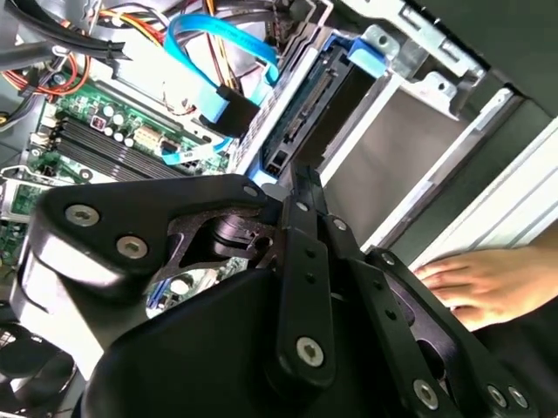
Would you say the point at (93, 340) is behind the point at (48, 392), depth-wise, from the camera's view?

nope

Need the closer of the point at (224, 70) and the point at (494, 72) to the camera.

the point at (494, 72)

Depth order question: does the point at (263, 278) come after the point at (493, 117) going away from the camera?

nope

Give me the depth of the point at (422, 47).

14.9 cm

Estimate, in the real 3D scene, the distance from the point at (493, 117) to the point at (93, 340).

17.2 cm

